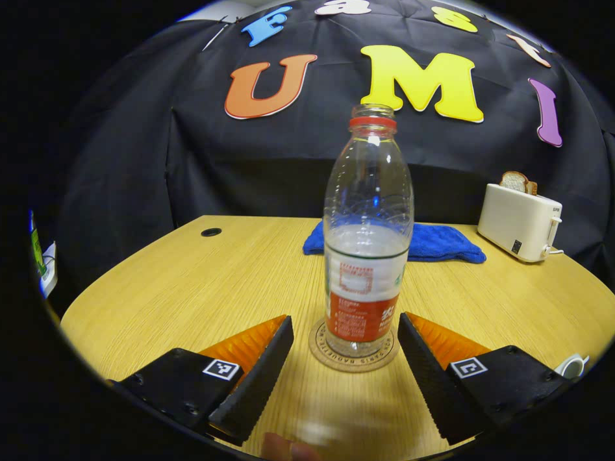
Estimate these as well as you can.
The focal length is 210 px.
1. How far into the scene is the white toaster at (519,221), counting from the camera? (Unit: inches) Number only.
9.8
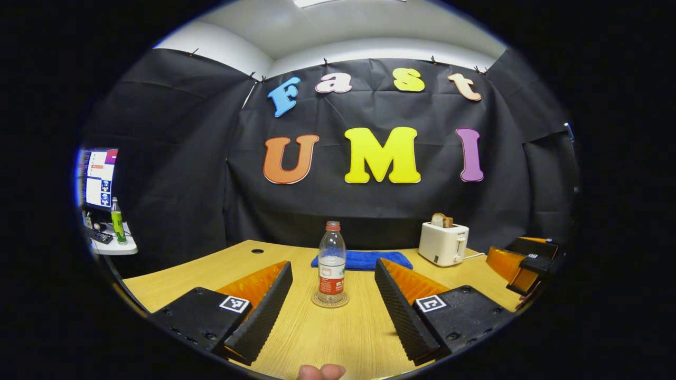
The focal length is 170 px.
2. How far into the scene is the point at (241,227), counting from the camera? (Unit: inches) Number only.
32.1
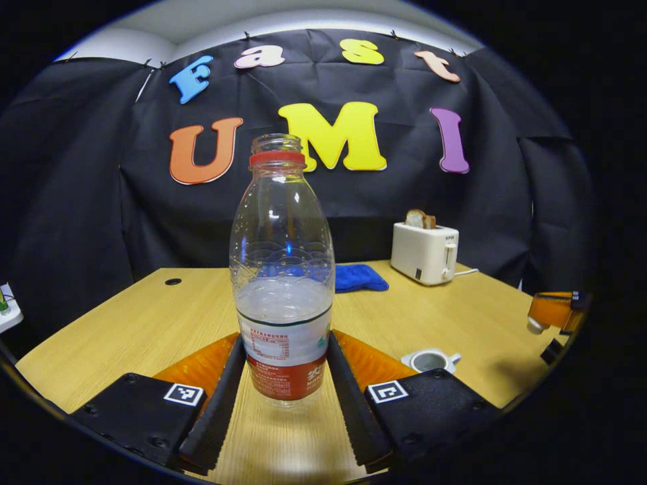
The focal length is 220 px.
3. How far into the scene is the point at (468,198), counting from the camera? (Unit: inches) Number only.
26.8
